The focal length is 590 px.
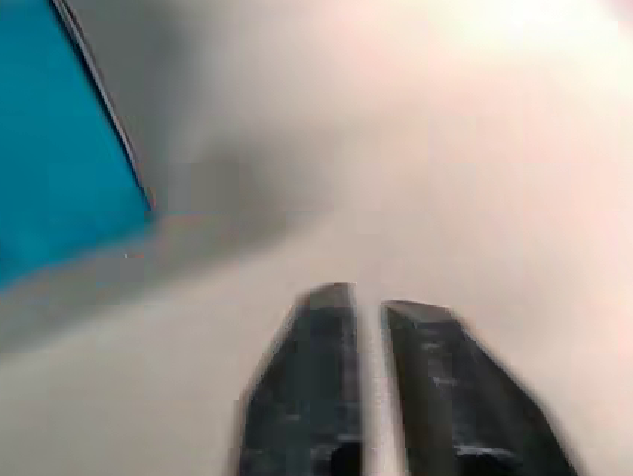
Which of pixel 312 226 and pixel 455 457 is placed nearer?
pixel 455 457

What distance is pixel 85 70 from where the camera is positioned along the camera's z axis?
11.7cm

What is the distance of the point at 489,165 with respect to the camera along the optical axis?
180 mm

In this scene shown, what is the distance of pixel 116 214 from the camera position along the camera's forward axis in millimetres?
158

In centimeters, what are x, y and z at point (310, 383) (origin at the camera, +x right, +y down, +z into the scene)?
(-0.1, 1.8, 7.3)

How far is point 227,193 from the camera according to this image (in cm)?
17.4

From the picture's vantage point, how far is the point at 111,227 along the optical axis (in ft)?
0.53

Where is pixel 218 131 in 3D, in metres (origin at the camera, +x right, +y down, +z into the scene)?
(-0.030, -0.033, 0.186)

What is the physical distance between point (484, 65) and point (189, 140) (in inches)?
3.97

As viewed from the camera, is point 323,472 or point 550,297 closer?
point 323,472

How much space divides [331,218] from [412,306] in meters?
0.08

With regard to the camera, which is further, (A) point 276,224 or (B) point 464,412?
(A) point 276,224

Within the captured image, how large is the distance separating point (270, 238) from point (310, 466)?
0.11 metres

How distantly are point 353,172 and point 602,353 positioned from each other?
0.09 meters

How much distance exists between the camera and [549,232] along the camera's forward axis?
0.17 m

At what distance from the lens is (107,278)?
0.528 ft

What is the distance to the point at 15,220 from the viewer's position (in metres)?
0.14

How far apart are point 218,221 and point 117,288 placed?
0.109 feet

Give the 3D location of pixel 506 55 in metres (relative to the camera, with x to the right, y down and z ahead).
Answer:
(0.065, -0.062, 0.203)

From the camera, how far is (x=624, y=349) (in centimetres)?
14.7

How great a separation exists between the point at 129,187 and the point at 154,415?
5.8 cm
